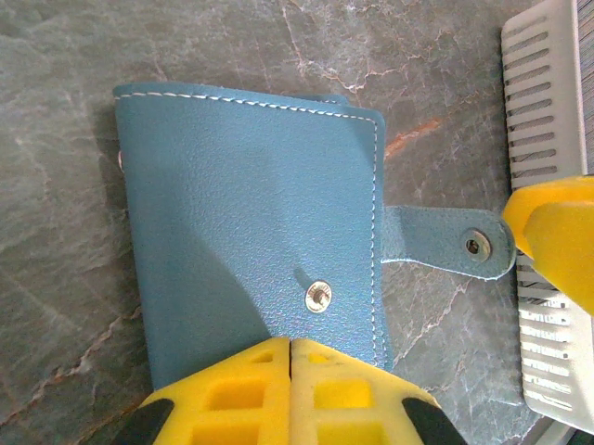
Which is closer to where the photo was taken from, the veined stone-look table @ (56, 56) or pixel (448, 20)? Reply in plain English. Answer: Comparing the veined stone-look table @ (56, 56) with pixel (448, 20), the nearer to the camera is the veined stone-look table @ (56, 56).
Guess how far the card holder @ (241, 231) is from the lens. Report lengths in cm. A rough figure will do. Reply in plain English. Answer: The card holder @ (241, 231) is at a depth of 9cm.
Camera distance of pixel (466, 265)? Report lengths in cm. A rough figure will do. Reply in plain English. Answer: The z-distance from the camera to pixel (466, 265) is 11cm.
Work out how far pixel (229, 261) is from the camera's viewpoint. Report lengths in cm. A rough figure will do. Reply in plain English. Answer: The distance between the camera and pixel (229, 261) comes out to 8cm.
I want to know how far pixel (102, 327) is from the camera. Report lengths in cm. A rough figure will do. Reply in plain English. Answer: The estimated depth of pixel (102, 327) from the camera is 8cm.
